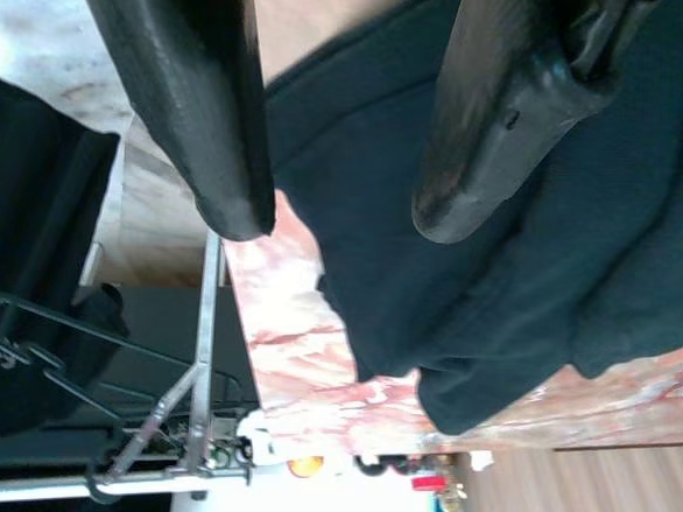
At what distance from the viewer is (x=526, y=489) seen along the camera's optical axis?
1025mm

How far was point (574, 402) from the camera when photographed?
0.520 meters

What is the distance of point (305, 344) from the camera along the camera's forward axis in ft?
1.147

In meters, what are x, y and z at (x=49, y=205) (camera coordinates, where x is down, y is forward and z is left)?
(-0.086, 0.781, 0.500)

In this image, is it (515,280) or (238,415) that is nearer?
(515,280)

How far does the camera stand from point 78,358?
694 mm

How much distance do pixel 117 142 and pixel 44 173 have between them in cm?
16.8

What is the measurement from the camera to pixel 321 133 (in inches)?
6.87

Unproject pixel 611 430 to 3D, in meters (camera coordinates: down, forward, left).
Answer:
(0.251, 0.658, -0.386)

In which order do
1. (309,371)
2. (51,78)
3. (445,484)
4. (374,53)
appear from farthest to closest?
1. (445,484)
2. (51,78)
3. (309,371)
4. (374,53)

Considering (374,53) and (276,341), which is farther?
(276,341)

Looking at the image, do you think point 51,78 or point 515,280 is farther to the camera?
point 51,78

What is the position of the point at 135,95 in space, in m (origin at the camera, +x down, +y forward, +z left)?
(-0.022, 0.063, 0.028)

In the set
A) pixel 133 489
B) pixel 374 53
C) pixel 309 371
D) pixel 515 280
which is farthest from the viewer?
pixel 133 489

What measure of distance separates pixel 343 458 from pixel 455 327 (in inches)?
48.26

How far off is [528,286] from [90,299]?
747 mm

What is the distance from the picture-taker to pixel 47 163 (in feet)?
2.653

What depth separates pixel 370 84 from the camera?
0.520ft

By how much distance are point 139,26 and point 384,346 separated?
22.2 cm

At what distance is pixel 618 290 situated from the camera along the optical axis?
0.739 ft

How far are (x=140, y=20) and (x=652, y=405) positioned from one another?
0.660 meters

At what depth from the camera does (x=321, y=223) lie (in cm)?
21.8

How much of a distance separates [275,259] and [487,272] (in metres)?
0.109
